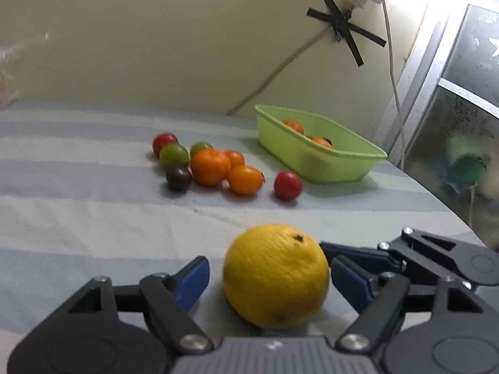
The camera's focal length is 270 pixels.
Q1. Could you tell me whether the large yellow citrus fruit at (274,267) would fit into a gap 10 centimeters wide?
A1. yes

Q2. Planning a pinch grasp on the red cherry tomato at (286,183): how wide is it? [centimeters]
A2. around 3.0 centimeters

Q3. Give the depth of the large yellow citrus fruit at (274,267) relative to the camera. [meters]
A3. around 0.135 meters

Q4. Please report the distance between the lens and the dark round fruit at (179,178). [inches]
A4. around 9.3 inches

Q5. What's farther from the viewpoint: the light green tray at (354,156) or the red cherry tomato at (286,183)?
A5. the light green tray

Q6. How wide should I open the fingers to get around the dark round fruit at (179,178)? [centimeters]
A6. around 2.4 centimeters

